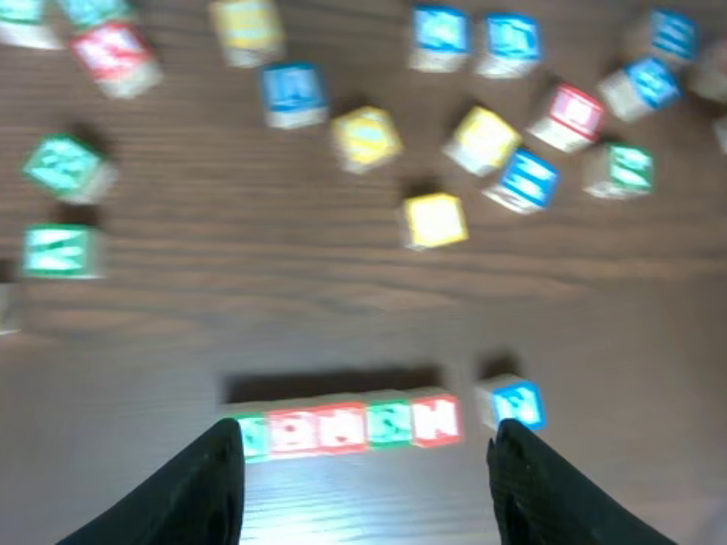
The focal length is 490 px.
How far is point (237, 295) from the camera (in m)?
0.33
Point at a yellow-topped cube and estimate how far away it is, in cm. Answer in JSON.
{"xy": [365, 135], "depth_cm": 32.0}
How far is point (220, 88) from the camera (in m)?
0.34
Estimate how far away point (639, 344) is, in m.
0.38
